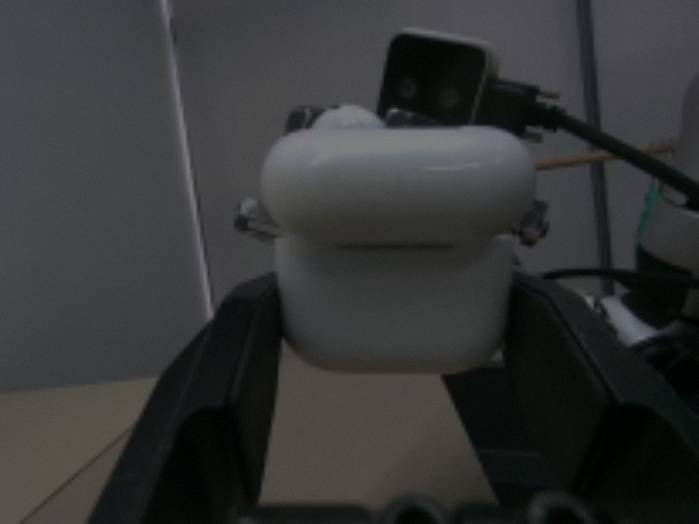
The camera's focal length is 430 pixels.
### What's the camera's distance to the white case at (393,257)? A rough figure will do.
8 centimeters.

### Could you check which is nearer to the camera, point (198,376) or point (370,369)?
Point (198,376).

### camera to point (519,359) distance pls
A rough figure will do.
9 centimeters.

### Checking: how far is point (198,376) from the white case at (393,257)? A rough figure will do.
4 centimeters.

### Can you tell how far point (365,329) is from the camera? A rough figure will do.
9 centimeters.

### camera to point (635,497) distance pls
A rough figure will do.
6 centimeters.

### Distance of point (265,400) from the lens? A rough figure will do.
8 centimeters.

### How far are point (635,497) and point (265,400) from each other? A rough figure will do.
6 centimeters.

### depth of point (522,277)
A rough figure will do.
9 centimeters.

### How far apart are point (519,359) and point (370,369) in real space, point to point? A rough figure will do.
3 centimeters.

